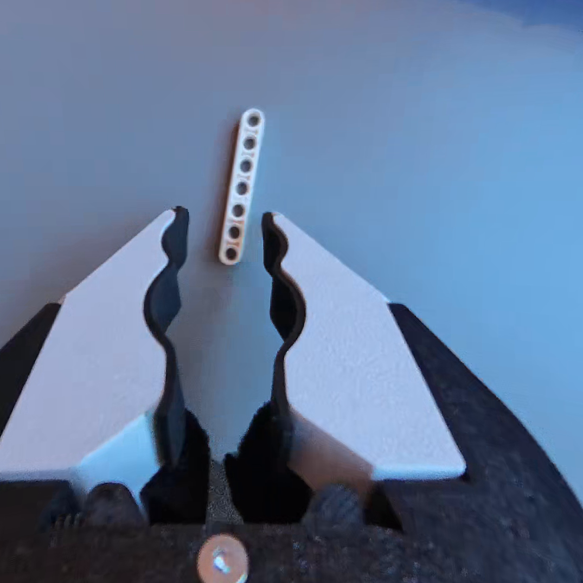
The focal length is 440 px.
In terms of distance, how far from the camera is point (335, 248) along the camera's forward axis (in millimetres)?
165

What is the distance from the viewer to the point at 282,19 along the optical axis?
0.15 meters

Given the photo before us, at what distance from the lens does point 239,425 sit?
0.18 m

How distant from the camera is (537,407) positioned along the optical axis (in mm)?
177

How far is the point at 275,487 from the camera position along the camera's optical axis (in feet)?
0.59

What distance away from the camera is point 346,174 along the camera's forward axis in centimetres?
16.0

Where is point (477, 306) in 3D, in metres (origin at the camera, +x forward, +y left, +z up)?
(0.170, -0.065, -0.004)

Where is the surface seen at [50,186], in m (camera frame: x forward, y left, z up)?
(0.158, 0.096, 0.041)

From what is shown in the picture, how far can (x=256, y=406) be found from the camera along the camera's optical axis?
0.576 ft

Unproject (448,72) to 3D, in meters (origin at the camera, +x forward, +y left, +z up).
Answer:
(0.154, -0.052, 0.076)

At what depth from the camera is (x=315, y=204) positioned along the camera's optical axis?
16.2 cm

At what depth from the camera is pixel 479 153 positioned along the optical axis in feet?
0.52
